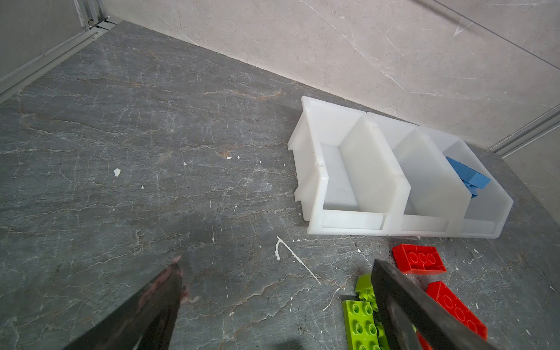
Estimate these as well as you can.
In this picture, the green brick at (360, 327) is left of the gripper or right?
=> right
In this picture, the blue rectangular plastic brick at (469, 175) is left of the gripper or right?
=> right
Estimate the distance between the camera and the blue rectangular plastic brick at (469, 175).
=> 32.4 cm
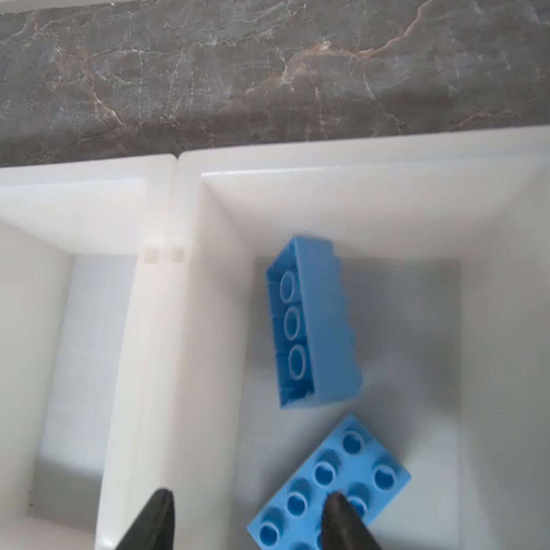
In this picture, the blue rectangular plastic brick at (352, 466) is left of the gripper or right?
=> right
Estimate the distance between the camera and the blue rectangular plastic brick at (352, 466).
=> 14.0 cm
